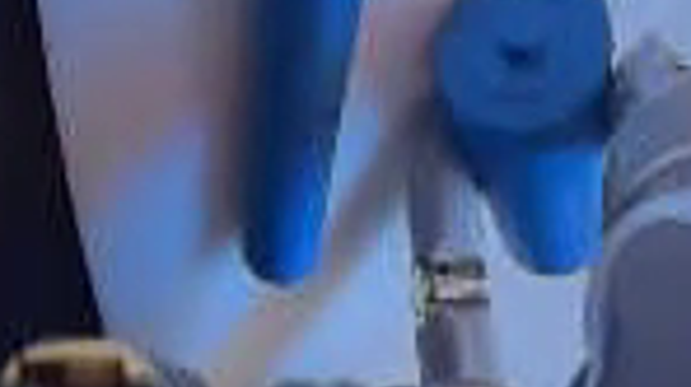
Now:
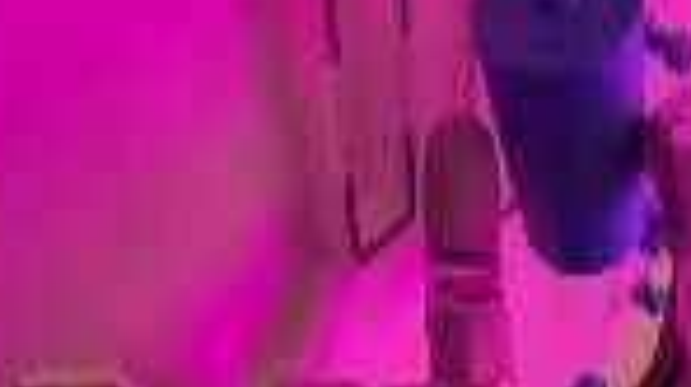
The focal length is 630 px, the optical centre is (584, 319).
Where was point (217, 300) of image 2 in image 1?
hidden
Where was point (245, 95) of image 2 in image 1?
out of view
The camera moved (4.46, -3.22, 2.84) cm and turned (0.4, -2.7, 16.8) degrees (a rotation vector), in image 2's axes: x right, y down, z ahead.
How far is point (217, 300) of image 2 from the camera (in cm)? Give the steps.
Match in image 1: hidden, so can't triangulate
Estimated depth ~ 11.0 cm
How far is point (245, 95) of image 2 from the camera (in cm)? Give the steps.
Match in image 1: out of view, so can't triangulate
Estimated depth ~ 9.9 cm
